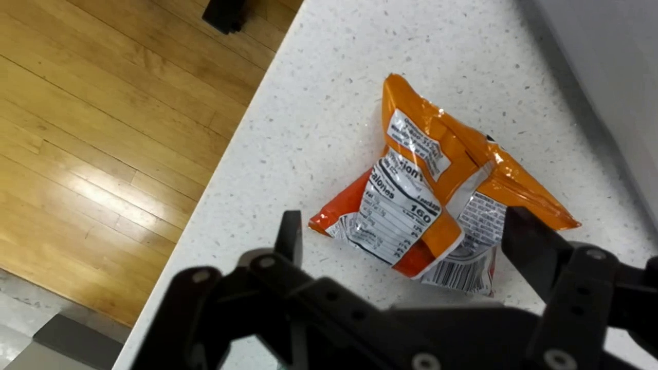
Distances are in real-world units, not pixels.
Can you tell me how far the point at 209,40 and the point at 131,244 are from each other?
2.411 feet

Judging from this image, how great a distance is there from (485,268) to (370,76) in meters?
0.122

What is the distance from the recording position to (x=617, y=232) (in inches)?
9.30

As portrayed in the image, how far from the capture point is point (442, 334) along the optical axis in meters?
0.088

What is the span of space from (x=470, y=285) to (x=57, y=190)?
139.3cm

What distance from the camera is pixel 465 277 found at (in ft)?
0.674

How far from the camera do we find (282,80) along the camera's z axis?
21.2 cm

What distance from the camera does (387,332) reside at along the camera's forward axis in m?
0.078

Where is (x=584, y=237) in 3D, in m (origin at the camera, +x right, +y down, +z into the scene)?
(0.160, 0.033, 0.238)

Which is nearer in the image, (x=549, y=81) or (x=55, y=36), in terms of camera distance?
(x=549, y=81)

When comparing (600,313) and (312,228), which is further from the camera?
(312,228)

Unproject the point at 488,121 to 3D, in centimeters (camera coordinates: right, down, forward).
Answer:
(9.0, -3.7, 21.6)

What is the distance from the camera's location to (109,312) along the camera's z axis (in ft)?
4.513

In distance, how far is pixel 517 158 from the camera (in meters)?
0.222

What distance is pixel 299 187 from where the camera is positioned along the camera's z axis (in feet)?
0.763

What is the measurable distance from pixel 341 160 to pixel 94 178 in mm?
1234
